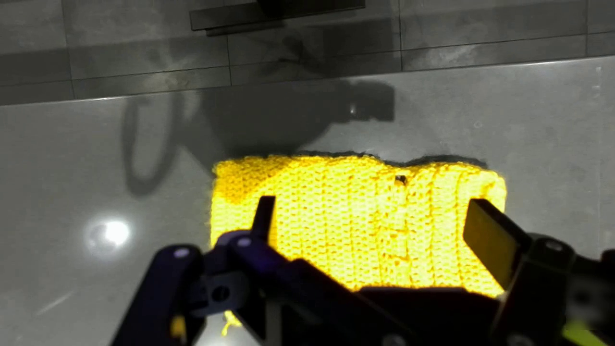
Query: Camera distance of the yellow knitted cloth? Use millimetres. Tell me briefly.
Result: The yellow knitted cloth lies at roughly 343 mm from the camera.
